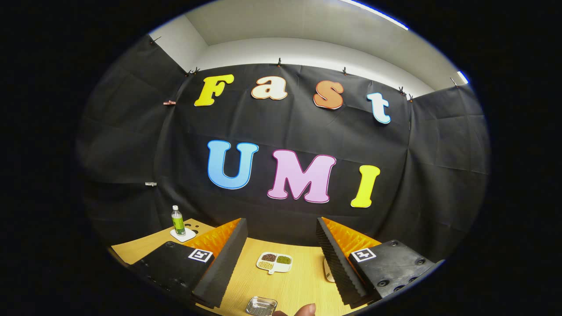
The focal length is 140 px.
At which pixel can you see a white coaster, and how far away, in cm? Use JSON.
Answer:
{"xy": [183, 235], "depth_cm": 54.3}

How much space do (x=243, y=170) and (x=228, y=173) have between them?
10.1 cm

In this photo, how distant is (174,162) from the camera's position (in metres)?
0.824

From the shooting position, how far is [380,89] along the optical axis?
0.773m

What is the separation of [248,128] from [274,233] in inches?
29.16

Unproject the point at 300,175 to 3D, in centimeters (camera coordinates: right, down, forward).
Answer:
(8.3, 7.5, 79.2)

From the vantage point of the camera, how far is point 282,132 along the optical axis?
2.621 ft

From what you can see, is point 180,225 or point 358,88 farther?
point 358,88

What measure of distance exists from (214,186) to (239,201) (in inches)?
7.65

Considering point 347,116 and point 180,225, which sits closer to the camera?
point 180,225

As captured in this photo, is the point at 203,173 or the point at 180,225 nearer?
the point at 180,225

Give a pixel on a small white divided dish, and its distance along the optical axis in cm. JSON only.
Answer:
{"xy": [274, 262], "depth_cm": 50.3}

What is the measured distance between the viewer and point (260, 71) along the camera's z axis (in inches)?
31.93

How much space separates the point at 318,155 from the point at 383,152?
44.5 cm

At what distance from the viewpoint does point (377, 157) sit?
30.59 inches

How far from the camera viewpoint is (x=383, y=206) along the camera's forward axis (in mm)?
772

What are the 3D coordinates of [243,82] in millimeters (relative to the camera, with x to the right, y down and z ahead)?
(-284, -641, 813)

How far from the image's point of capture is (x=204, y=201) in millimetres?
811

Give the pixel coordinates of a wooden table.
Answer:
(303,285)

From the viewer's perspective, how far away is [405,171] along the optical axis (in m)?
0.740

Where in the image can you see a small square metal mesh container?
[261, 306]
